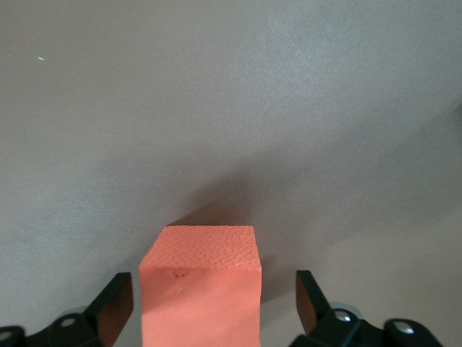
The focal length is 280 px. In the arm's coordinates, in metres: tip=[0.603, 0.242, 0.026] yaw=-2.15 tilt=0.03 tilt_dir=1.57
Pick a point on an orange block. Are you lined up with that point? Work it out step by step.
Orange block: pixel (200, 285)
Going straight down, the gripper lands at: (214, 276)
Error right in the picture ~ -0.004 m
Error up in the picture ~ 0.012 m (measured parallel to the ground, though from here the point appears below the landing spot)
Picture right, in the arm's axes = (cos(yaw), sin(yaw)) = (cos(-2.15), sin(-2.15)) = (-0.547, -0.837)
Picture up, in the arm's axes = (-sin(yaw), cos(yaw)) = (0.837, -0.547)
Move = error right * picture right + error up * picture up = -0.004 * (-0.547, -0.837) + 0.012 * (0.837, -0.547) = (0.012, -0.003) m
Target = tip + move = (0.603, 0.242) + (0.012, -0.003) = (0.615, 0.239) m
Length of the move = sqrt(0.012**2 + (-0.003)**2) = 0.012 m
Lined up (within 0.02 m)? 0.012 < 0.02, so yes
